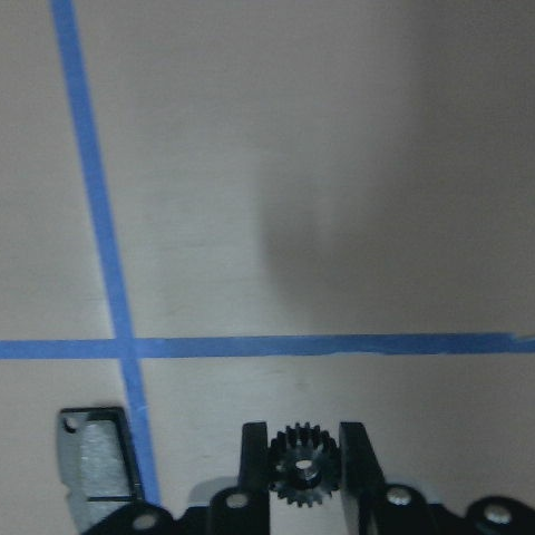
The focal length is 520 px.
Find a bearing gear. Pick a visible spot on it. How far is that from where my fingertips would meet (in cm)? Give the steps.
Where the fingertips would meet: at (302, 454), depth ≈ 16.0 cm
Bearing gear: at (305, 465), depth ≈ 15.2 cm
Forward = object depth - fingertip depth = 15.2 - 16.0 = -0.8 cm
Right of the fingertips ≈ 0.0 cm
Down from the fingertips ≈ 0.0 cm
Straight-line distance = √(forward² + right² + down²) = √((-0.8)² + 0.0² + 0.0²) = 0.8 cm
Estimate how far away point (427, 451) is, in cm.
24.2
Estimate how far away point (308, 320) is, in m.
0.230
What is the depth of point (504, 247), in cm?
21.4
